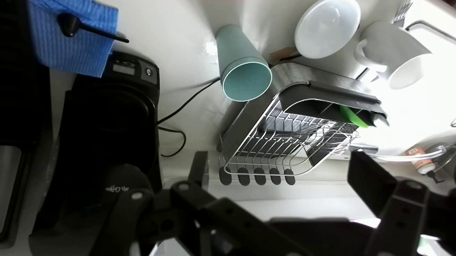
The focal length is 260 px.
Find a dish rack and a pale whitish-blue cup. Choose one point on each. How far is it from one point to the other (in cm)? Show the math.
Dish rack: pixel (290, 129), depth ≈ 72.4 cm
Pale whitish-blue cup: pixel (246, 75), depth ≈ 48.3 cm
Offset across the image ≈ 16.9 cm
Depth offset = 72.4 − 48.3 = 24.1 cm
Distance = √(offset across the image² + depth offset²) = √(16.9² + 24.1²) = 29.4 cm
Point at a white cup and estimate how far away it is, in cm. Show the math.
Position in the image: (390, 52)
Edges: (363, 31), (421, 77)
Size in the image = √((421 − 363)² + (77 − 31)²) = 74 px
Physical size ≈ 15.8 cm
Distance = focal length × physical size / size in the image = 260 × 15.8 / 74 = 55.5 cm
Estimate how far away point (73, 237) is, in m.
0.384
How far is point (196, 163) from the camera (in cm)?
14.1
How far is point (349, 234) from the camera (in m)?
0.088
